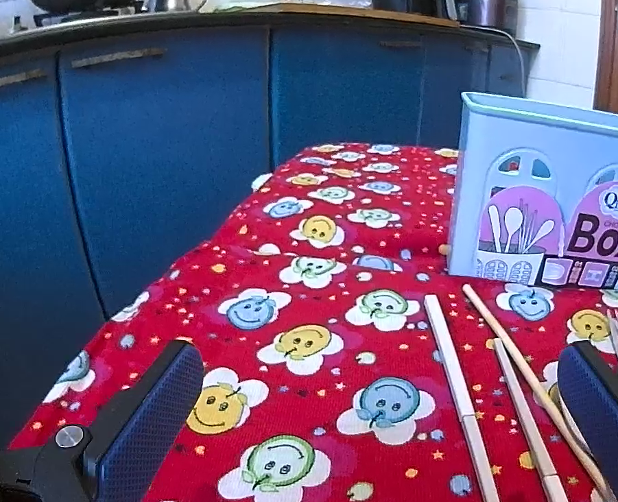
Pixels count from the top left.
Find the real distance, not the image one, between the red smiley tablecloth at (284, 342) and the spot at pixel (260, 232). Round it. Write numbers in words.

thirteen centimetres

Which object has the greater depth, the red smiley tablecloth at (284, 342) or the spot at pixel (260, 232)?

the spot at pixel (260, 232)

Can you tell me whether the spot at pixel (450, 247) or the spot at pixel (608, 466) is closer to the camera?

the spot at pixel (608, 466)

